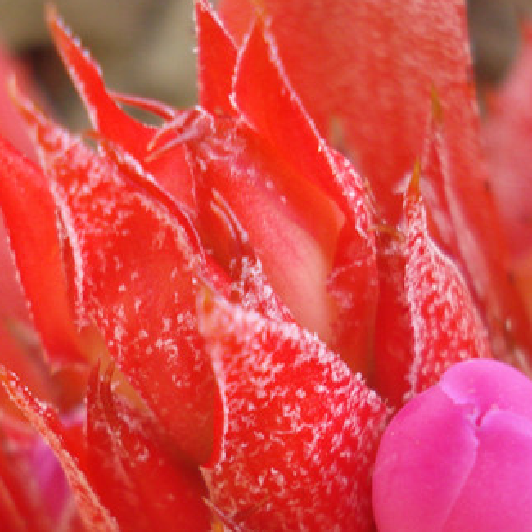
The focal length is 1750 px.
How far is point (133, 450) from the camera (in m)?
0.072
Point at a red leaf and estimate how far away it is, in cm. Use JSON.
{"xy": [135, 284], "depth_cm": 7.0}
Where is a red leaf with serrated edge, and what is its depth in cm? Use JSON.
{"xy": [333, 189], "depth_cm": 7.3}
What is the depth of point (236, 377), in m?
0.066
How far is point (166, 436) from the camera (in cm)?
7.3
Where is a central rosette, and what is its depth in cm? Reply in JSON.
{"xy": [267, 465], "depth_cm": 6.9}
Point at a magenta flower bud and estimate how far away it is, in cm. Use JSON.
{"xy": [470, 491], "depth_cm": 6.8}
